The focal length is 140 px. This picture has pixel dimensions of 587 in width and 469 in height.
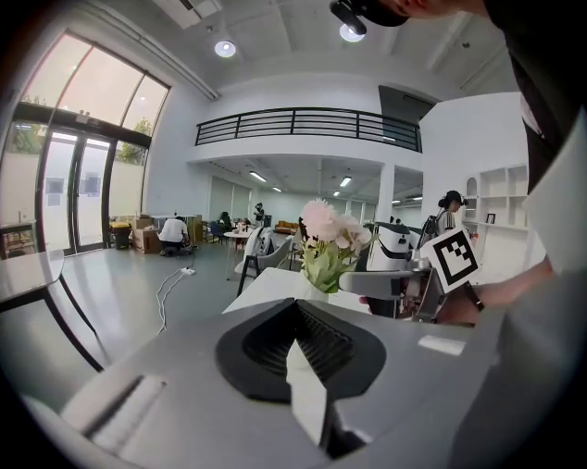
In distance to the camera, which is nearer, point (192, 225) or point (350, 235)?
point (350, 235)

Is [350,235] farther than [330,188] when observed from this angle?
No

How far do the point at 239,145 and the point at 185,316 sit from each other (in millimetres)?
3564

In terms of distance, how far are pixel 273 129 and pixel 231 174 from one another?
328.1 cm

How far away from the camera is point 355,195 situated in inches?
206.26

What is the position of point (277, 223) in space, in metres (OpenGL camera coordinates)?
(-0.685, 0.471, -5.853)

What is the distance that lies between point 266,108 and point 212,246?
4047mm

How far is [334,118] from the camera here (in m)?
2.640

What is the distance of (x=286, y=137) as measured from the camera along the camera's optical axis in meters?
2.736

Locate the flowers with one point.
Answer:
(328,242)

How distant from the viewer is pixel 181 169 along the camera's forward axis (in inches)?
123.14

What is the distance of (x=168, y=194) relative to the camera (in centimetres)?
291.6

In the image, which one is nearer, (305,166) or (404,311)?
(404,311)

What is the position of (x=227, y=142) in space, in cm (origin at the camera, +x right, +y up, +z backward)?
(-170.1, 235.9, -300.3)

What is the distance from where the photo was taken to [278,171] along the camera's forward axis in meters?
4.559

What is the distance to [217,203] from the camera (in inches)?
198.99

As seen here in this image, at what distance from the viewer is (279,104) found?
109.68 inches

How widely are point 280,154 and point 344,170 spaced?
6.685 feet
